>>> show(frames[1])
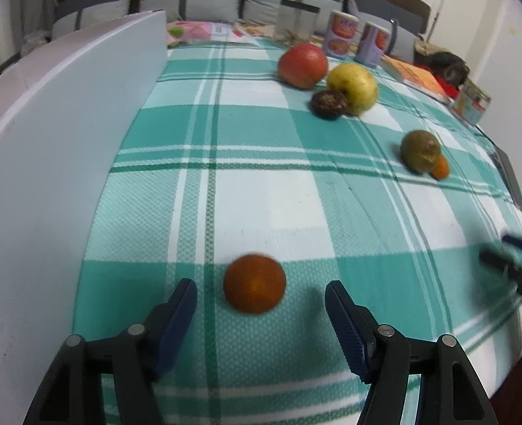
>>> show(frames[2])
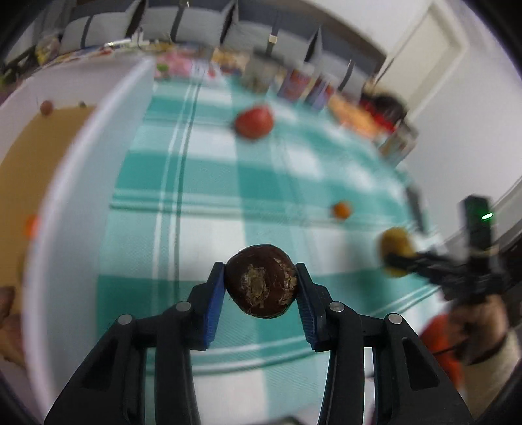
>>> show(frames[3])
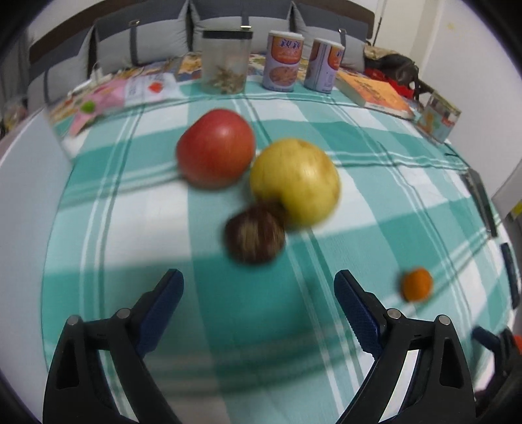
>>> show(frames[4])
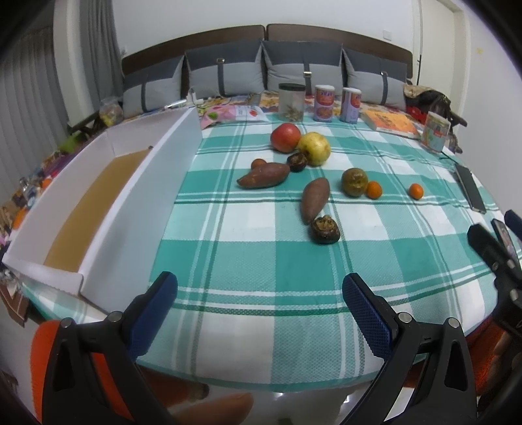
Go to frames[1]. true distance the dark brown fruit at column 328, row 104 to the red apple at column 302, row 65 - 0.071 meters
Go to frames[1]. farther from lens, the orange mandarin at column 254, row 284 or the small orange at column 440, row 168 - The small orange
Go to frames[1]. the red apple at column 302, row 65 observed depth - 0.246 meters
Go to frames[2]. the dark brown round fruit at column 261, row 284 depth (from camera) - 0.103 meters
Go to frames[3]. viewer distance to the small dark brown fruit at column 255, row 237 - 0.128 meters
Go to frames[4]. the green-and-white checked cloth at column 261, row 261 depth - 0.243 meters
